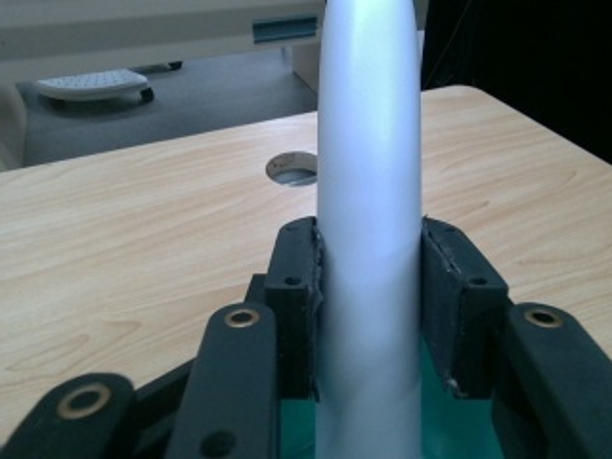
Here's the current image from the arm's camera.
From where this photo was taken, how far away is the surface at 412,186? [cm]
I'd say 8.7 cm.
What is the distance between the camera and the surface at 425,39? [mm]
The camera is 1166 mm from the surface at 425,39.
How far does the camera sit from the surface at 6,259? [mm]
Looks like 259 mm.
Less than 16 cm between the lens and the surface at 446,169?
no
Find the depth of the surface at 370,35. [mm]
About 85 mm.
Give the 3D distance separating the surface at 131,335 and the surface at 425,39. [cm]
The distance is about 120.1 cm.
